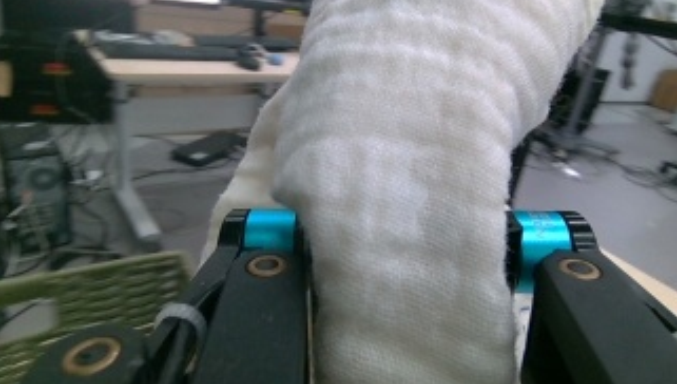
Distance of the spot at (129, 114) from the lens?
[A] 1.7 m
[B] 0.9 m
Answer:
A
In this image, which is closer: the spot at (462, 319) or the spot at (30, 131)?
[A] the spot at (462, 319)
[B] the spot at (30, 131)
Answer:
A
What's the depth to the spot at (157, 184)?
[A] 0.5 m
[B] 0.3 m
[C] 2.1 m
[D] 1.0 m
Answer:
C
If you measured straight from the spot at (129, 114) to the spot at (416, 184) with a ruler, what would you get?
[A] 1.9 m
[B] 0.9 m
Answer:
A
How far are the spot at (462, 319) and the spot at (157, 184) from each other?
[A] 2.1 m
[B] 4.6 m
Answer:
A
